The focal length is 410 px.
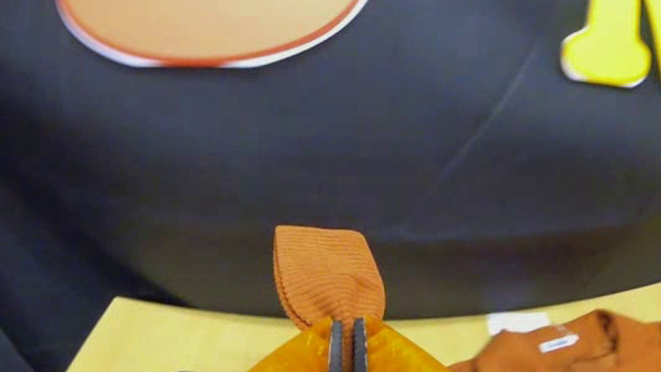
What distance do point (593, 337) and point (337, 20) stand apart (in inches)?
19.74

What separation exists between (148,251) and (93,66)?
0.217m

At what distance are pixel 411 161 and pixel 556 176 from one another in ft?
0.465

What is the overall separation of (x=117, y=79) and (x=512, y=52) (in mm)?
319

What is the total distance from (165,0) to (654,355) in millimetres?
671

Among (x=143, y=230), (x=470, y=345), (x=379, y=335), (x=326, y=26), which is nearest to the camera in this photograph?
(x=379, y=335)

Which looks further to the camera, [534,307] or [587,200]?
[534,307]

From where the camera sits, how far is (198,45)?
269 millimetres

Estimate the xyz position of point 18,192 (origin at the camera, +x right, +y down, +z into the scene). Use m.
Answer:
(-0.344, 0.017, 0.337)

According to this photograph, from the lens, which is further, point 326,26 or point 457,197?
point 457,197

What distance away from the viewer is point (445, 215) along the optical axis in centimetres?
34.0

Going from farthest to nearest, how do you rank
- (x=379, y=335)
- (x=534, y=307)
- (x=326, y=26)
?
(x=534, y=307) > (x=326, y=26) > (x=379, y=335)

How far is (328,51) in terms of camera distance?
0.275m

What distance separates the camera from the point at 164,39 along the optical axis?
0.265 m

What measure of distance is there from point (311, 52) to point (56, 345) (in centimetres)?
59.2

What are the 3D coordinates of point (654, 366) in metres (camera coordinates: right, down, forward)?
(0.386, 0.265, 0.314)

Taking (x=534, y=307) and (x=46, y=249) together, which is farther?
(x=534, y=307)

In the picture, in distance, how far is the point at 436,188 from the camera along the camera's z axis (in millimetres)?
326

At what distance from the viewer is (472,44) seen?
275 mm

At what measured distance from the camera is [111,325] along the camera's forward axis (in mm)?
397

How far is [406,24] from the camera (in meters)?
0.268

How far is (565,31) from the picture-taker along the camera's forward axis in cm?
26.9

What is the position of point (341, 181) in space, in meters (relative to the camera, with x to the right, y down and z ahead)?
(0.008, -0.004, 0.322)
